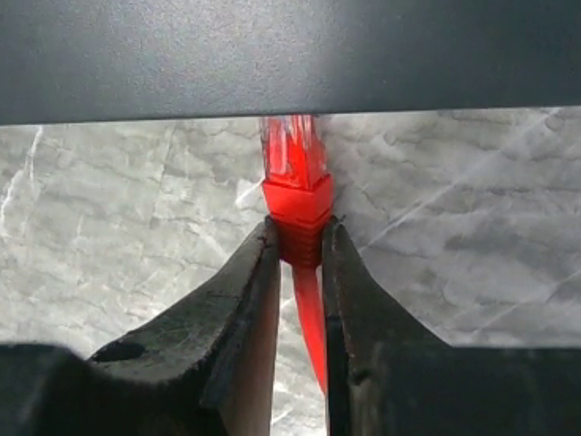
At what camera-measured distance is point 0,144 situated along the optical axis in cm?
16.7

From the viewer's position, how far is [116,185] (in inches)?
6.42

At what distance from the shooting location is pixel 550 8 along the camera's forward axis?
90mm

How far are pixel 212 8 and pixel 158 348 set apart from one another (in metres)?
0.058

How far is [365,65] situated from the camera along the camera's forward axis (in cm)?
10.4

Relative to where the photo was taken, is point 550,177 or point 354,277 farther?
point 550,177

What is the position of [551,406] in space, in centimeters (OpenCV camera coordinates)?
(1.4, 1.0, 3.3)

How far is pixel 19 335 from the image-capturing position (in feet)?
0.680

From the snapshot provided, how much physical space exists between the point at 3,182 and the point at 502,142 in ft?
0.431

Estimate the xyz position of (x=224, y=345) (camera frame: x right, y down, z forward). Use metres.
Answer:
(-0.008, 0.016, 0.082)

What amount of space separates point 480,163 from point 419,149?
14 mm

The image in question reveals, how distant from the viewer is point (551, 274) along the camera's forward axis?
14.2 cm

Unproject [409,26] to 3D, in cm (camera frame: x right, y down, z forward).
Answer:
(1.9, -3.1, 9.8)

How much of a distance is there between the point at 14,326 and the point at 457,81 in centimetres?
16.5

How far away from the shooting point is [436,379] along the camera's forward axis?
34 millimetres

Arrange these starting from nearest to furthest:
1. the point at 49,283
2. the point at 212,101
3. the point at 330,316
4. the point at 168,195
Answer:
the point at 330,316, the point at 212,101, the point at 168,195, the point at 49,283

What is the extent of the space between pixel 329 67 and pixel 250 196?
5.5cm

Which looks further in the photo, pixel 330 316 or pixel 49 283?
pixel 49 283

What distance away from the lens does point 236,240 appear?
0.162m

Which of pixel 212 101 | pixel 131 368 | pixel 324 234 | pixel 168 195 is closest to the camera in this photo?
pixel 131 368

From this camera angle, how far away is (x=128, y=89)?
0.384 feet

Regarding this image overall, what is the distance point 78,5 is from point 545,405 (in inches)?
4.15
